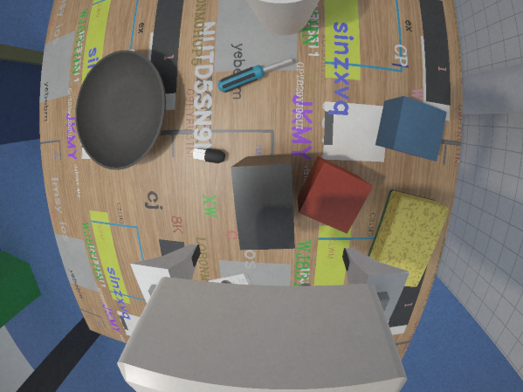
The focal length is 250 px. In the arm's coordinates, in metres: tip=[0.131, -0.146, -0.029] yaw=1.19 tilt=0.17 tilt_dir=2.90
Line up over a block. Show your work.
Block: pixel (264, 202)
Where the gripper would land: (276, 215)
Gap right in the picture: about -0.010 m
Gap up in the picture: about 0.012 m
Picture right, in the arm's axes = (cos(yaw), sin(yaw)) = (cos(1.19), sin(1.19)) = (0.372, 0.928)
Picture up, in the arm's axes = (-sin(yaw), cos(yaw)) = (-0.928, 0.372)
Move = gap right * picture right + gap up * picture up = -0.010 * (0.372, 0.928) + 0.012 * (-0.928, 0.372) = (-0.015, -0.005) m
Goal = tip + move = (0.131, -0.146) + (-0.015, -0.005) = (0.116, -0.151) m
Length of the move = sqrt((-0.015)^2 + (-0.005)^2) = 0.016 m
Lined up before the move (within 0.02 m)? 0.016 < 0.02, so yes
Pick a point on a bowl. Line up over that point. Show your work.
Bowl: pixel (120, 109)
Where the gripper would land: (276, 215)
Gap right in the picture: about -0.211 m
Gap up in the picture: about 0.106 m
Picture right, in the arm's axes = (cos(yaw), sin(yaw)) = (cos(1.19), sin(1.19)) = (0.372, 0.928)
Picture up, in the arm's axes = (-sin(yaw), cos(yaw)) = (-0.928, 0.372)
Move = gap right * picture right + gap up * picture up = -0.211 * (0.372, 0.928) + 0.106 * (-0.928, 0.372) = (-0.177, -0.156) m
Goal = tip + move = (0.131, -0.146) + (-0.177, -0.156) = (-0.046, -0.302) m
Length of the move = sqrt((-0.177)^2 + (-0.156)^2) = 0.236 m
Lined up before the move (within 0.02 m)? 0.236 >= 0.02, so no
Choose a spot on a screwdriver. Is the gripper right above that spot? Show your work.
Screwdriver: pixel (248, 75)
Where the gripper would land: (276, 215)
Gap right in the picture: about -0.035 m
Gap up in the picture: about 0.134 m
Picture right, in the arm's axes = (cos(yaw), sin(yaw)) = (cos(1.19), sin(1.19)) = (0.372, 0.928)
Picture up, in the arm's axes = (-sin(yaw), cos(yaw)) = (-0.928, 0.372)
Move = gap right * picture right + gap up * picture up = -0.035 * (0.372, 0.928) + 0.134 * (-0.928, 0.372) = (-0.137, 0.017) m
Goal = tip + move = (0.131, -0.146) + (-0.137, 0.017) = (-0.006, -0.129) m
Length of the move = sqrt((-0.137)^2 + 0.017^2) = 0.138 m
Lined up (within 0.02 m)? 0.138 >= 0.02, so no
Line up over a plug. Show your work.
Plug: pixel (209, 154)
Where the gripper would land: (276, 215)
Gap right in the picture: about -0.080 m
Gap up in the picture: about 0.046 m
Picture right, in the arm's axes = (cos(yaw), sin(yaw)) = (cos(1.19), sin(1.19)) = (0.372, 0.928)
Picture up, in the arm's axes = (-sin(yaw), cos(yaw)) = (-0.928, 0.372)
Move = gap right * picture right + gap up * picture up = -0.080 * (0.372, 0.928) + 0.046 * (-0.928, 0.372) = (-0.072, -0.057) m
Goal = tip + move = (0.131, -0.146) + (-0.072, -0.057) = (0.059, -0.203) m
Length of the move = sqrt((-0.072)^2 + (-0.057)^2) = 0.092 m
Lined up before the move (within 0.02 m)? 0.092 >= 0.02, so no
